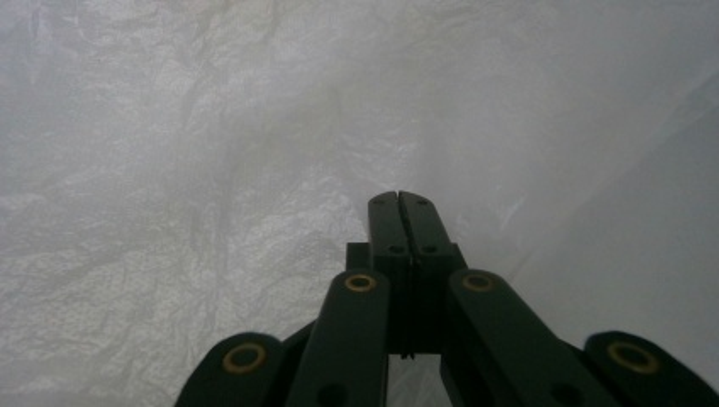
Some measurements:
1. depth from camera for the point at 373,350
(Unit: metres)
approx. 0.057 metres
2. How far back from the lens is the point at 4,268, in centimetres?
approx. 10.9 centimetres
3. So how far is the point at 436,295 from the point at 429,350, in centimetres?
approx. 1.2 centimetres
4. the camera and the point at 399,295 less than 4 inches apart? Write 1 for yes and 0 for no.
1
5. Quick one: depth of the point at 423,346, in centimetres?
approx. 7.9 centimetres
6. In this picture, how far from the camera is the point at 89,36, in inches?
approx. 6.5 inches
